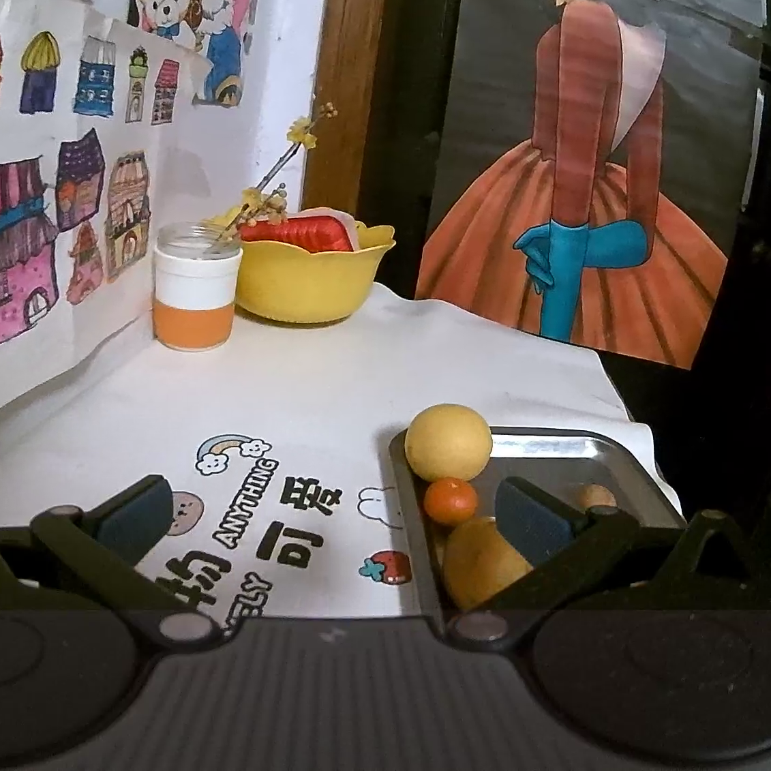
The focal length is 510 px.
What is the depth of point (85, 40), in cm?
26.5
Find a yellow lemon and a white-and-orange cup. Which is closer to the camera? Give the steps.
Yellow lemon: at (448, 440), depth ≈ 31.7 cm
White-and-orange cup: at (194, 264), depth ≈ 43.3 cm
Comparison: 31.7 < 43.3
Closer: yellow lemon
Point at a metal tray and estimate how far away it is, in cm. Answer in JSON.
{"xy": [562, 461], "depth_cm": 37.1}
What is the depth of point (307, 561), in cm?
26.4
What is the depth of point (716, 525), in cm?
7.7
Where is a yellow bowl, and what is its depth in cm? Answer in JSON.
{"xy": [285, 283], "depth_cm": 51.0}
